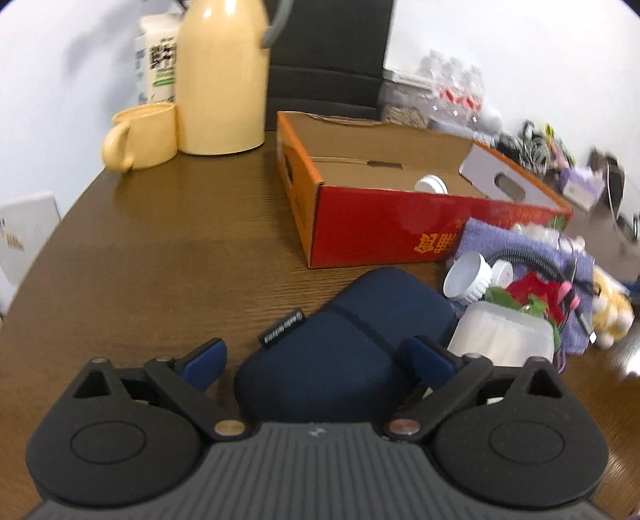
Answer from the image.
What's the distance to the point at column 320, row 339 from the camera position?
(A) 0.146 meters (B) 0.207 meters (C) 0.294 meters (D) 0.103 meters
A
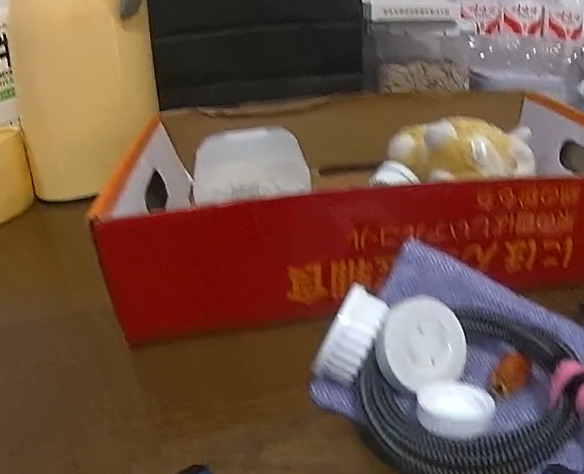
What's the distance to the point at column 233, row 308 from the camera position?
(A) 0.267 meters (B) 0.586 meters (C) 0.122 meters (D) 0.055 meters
A
